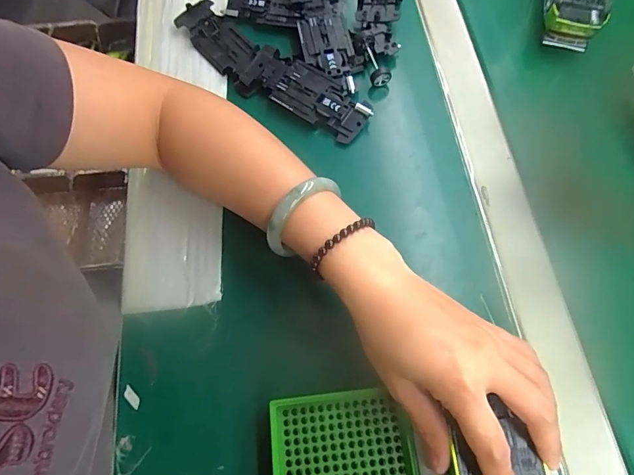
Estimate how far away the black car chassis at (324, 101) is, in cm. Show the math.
Edges: (269, 65), (365, 125)
Actual span ≈ 10.7 cm
Apparent span = √((365 − 269)² + (125 − 65)²) = 113 px
Focal length ≈ 400 px
Distance from the camera = focal length × actual span ÷ apparent span = 400 × 10.7 ÷ 113 = 37.9 cm
